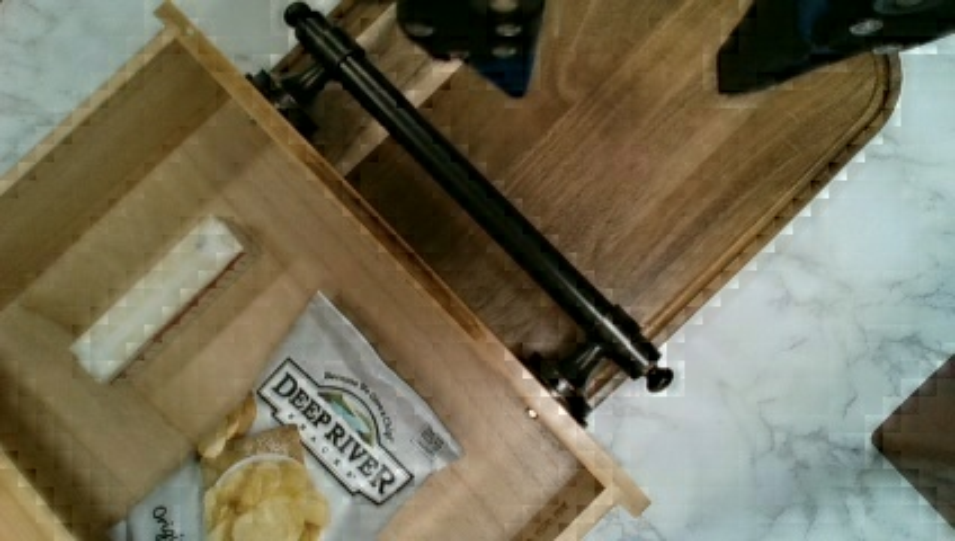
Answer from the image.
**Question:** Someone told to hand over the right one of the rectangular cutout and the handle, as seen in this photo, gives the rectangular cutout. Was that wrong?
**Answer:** yes

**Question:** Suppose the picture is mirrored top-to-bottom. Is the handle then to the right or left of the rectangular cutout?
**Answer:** right

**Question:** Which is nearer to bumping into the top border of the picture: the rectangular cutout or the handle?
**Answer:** the handle

